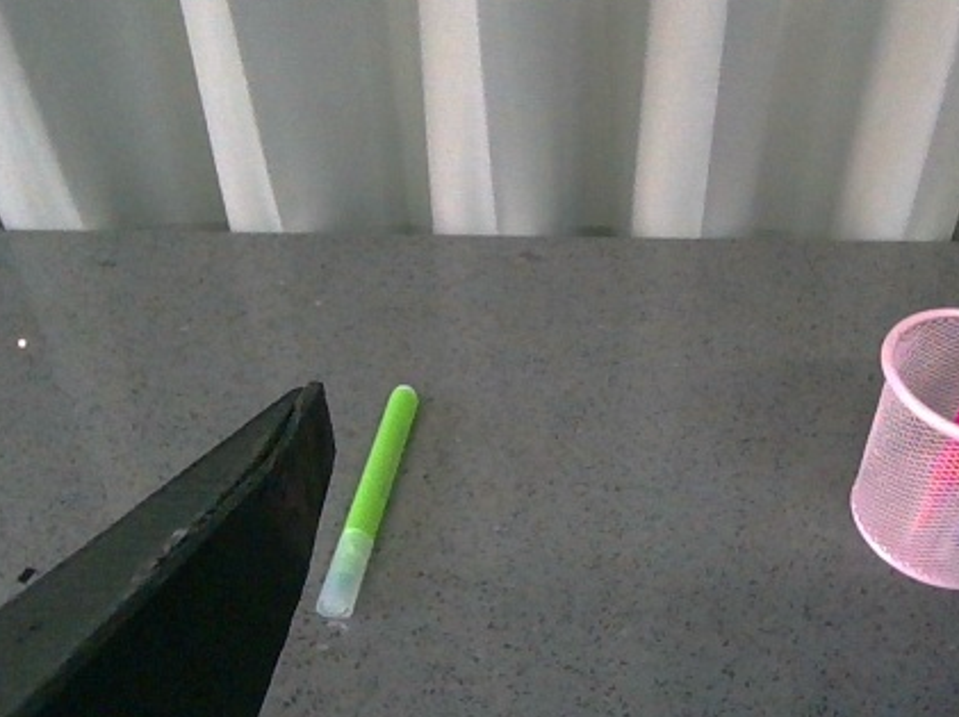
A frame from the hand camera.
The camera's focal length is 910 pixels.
Distance of the green pen from the lens? Use inches. A rough figure will do. -> Roughly 16 inches
On which side, left or right, of the fingers is the green pen? -> Left
